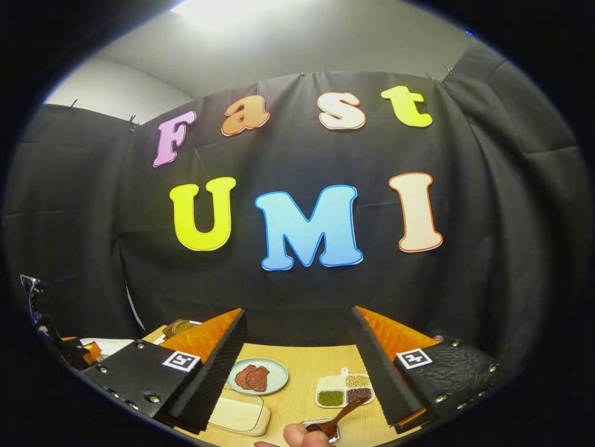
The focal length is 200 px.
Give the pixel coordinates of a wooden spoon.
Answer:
[339, 417]

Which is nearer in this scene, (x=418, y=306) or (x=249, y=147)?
(x=418, y=306)

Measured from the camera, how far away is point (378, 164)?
607 mm

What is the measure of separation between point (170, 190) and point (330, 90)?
84.2 centimetres

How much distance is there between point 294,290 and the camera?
616 mm

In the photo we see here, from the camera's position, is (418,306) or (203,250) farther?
(203,250)

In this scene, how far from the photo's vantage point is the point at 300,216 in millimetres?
627

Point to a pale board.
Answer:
[238, 415]

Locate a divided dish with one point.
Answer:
[343, 390]

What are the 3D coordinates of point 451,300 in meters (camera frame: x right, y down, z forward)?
(0.552, 0.309, 0.501)

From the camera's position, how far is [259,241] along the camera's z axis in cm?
64.9

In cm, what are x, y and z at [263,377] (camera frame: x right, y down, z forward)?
(-10.0, 51.7, 41.7)

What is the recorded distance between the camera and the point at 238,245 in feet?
2.16

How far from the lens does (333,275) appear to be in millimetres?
601

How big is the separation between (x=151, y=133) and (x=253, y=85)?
638mm

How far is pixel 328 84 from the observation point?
674mm

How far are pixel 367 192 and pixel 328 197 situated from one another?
0.424 ft

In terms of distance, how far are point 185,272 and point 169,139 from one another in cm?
72.1

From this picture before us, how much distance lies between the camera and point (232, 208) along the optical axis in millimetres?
673

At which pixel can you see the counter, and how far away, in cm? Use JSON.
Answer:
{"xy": [304, 366], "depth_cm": 47.7}

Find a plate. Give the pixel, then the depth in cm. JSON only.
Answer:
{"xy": [256, 376], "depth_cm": 41.3}
